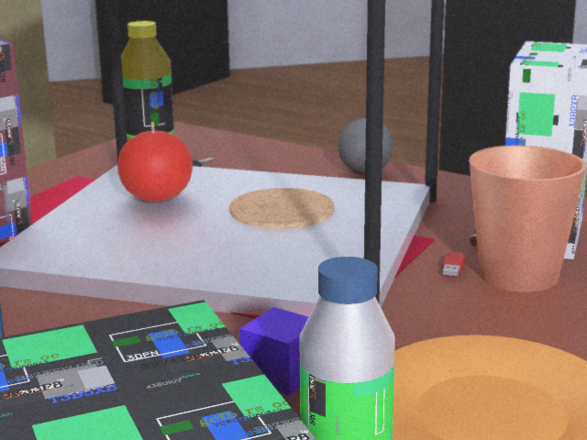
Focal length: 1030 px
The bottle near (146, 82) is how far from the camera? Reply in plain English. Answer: About 112 cm.
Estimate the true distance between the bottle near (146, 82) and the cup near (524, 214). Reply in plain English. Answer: That's roughly 51 cm.
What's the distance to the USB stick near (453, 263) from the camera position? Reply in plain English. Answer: 83 cm or so.
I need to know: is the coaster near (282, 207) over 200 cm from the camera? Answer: no
